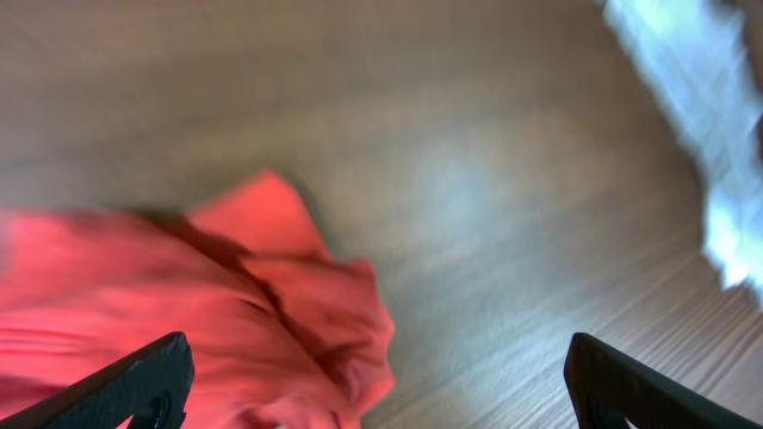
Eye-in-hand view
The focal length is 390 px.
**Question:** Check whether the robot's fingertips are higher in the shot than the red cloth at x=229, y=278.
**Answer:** No.

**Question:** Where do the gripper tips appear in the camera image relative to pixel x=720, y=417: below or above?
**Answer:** Above.

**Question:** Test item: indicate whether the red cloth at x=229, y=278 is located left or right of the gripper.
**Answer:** Left.

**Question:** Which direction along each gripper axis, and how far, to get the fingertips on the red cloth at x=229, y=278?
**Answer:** Left by 9.1 centimeters, down by 6.4 centimeters and forward by 12.1 centimeters.

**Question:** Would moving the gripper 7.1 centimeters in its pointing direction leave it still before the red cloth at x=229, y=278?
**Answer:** Yes.

